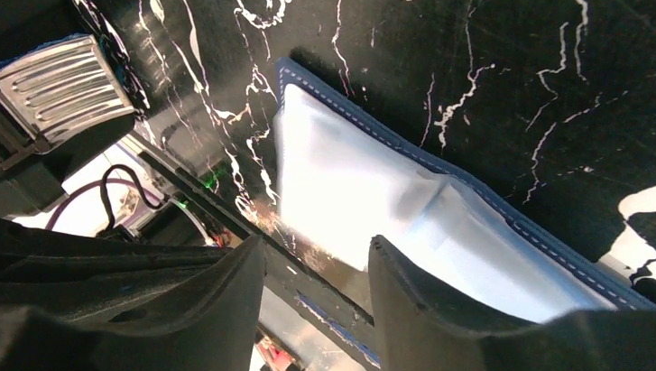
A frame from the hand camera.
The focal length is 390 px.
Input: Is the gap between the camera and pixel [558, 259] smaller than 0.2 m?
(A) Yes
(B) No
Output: (A) Yes
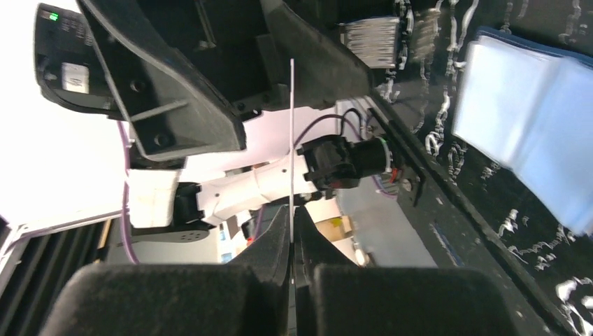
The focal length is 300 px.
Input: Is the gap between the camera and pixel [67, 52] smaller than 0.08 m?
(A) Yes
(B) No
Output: (B) No
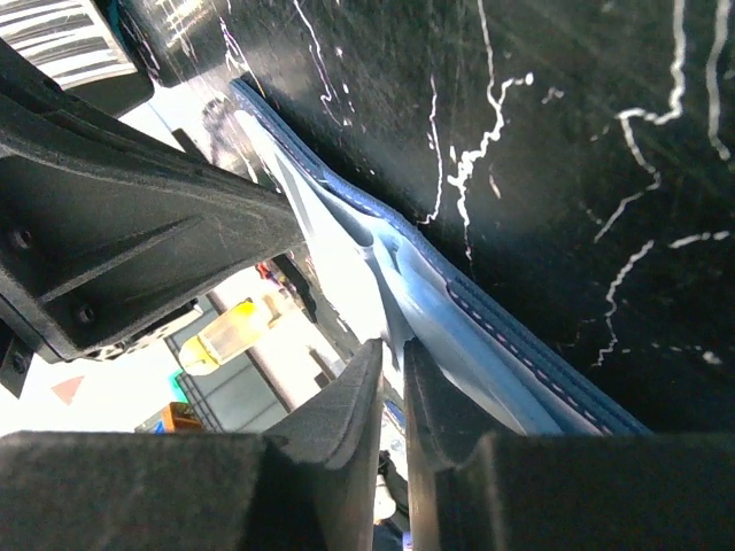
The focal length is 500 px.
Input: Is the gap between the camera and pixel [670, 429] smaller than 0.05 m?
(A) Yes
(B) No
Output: (B) No
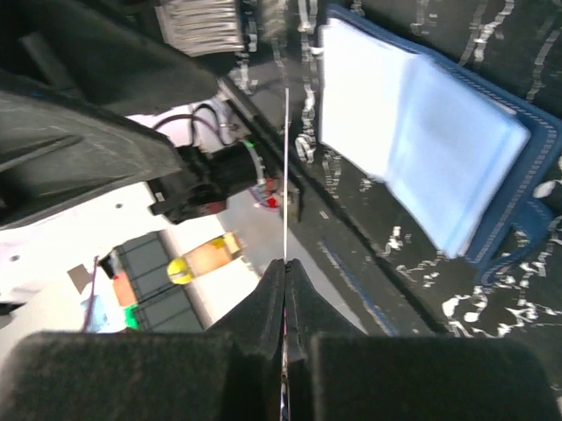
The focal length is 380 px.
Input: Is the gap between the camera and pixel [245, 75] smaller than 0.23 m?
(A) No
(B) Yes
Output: (A) No
